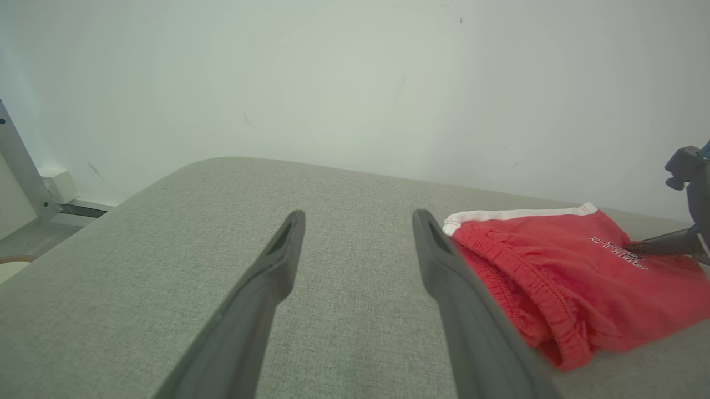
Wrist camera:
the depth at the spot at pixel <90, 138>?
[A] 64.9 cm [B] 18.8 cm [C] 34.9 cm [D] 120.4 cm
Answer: A
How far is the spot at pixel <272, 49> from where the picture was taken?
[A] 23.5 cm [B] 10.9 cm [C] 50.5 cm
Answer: C
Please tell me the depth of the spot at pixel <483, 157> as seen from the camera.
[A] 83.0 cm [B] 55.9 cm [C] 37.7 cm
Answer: B
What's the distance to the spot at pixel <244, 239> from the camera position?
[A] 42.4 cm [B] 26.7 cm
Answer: B
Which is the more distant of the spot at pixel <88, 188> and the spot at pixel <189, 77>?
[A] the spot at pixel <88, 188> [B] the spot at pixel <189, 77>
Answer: A
